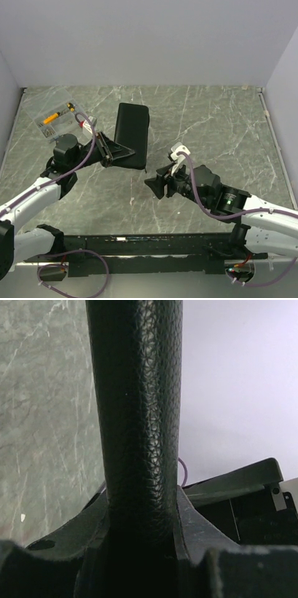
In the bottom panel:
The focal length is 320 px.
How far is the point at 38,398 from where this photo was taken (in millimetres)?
437

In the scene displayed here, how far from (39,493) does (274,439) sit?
0.565 m

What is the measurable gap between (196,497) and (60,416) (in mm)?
309

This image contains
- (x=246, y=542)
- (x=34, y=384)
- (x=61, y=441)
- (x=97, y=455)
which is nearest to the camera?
(x=246, y=542)

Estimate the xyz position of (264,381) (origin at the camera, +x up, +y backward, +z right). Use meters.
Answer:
(0.153, -0.706, 0.265)

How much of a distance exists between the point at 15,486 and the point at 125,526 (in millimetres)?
337

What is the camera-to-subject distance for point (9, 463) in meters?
0.377

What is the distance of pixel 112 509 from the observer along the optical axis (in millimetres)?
85

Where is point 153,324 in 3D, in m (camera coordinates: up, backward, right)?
(0.026, -0.065, 0.001)

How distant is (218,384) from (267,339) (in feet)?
0.463

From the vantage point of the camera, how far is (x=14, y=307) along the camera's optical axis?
1.308 ft

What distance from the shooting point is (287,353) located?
67.2 centimetres

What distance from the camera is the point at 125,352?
0.066 metres

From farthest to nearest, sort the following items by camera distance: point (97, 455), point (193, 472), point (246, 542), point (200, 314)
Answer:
1. point (193, 472)
2. point (200, 314)
3. point (97, 455)
4. point (246, 542)

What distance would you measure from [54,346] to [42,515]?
0.816 ft

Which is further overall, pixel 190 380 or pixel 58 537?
pixel 190 380

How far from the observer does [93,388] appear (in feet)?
1.968

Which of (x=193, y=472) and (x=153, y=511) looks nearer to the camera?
(x=153, y=511)

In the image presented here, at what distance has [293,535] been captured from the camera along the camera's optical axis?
24.8 centimetres

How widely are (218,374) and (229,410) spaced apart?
0.090 m

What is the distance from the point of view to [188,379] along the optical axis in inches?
29.33

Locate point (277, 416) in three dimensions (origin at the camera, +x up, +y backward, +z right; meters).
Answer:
(0.076, -0.730, 0.304)

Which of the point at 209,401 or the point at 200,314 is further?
the point at 209,401
